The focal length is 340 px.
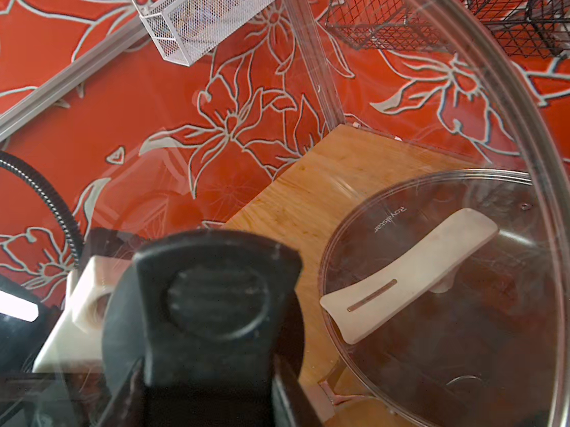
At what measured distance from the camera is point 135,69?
589 mm

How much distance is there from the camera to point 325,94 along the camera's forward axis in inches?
33.83

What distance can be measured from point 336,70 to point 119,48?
1.572ft

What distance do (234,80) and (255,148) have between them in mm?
162

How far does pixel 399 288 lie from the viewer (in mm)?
385

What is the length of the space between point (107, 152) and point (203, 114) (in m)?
0.22

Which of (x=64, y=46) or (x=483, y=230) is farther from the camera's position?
(x=64, y=46)

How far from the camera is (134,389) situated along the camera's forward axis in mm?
78

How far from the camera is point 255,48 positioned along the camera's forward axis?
2.380 ft

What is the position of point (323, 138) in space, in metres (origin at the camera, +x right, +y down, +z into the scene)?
(0.087, -0.175, 0.867)

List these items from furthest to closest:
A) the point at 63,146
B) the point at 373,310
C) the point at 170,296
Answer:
the point at 63,146 → the point at 373,310 → the point at 170,296

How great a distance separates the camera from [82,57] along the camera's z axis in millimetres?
508

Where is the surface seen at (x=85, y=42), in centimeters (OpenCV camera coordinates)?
(-35.0, -28.2, 52.2)

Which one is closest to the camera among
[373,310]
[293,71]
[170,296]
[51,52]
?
[170,296]

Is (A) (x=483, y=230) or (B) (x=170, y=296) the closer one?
(B) (x=170, y=296)

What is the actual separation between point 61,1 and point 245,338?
642 millimetres

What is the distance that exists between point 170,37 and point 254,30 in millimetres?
277

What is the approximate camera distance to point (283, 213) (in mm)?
743

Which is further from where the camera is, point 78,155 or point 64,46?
point 78,155

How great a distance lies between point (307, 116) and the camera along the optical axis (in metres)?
0.88

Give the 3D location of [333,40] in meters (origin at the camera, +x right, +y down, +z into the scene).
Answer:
(0.100, -0.353, 0.755)

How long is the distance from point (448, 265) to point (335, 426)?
232 millimetres

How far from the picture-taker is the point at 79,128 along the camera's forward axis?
22.36 inches
